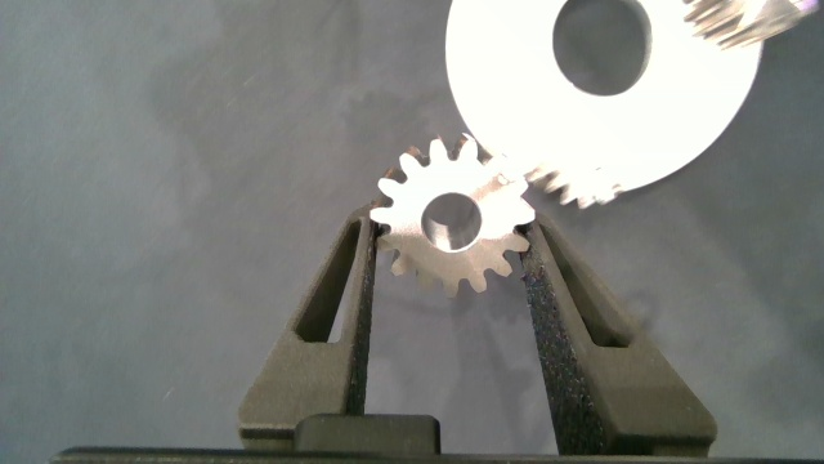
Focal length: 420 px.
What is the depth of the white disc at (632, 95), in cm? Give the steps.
Actual span ≈ 13.7 cm
Endpoints: (453, 95), (746, 95)
Span in the image = 746 − 453 = 293 px
Depth = focal length × actual span / span in the image = 420 × 13.7 / 293 = 19.6 cm
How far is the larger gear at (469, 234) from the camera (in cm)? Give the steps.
Actual span ≈ 3.5 cm
Endpoints: (403, 183), (510, 266)
Span in the image = √((510 − 403)² + (266 − 183)²) = 135 px
Depth = focal length × actual span / span in the image = 420 × 3.5 / 135 = 10.9 cm
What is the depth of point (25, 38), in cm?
20.8
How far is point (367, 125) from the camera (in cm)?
20.6
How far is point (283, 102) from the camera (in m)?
0.21
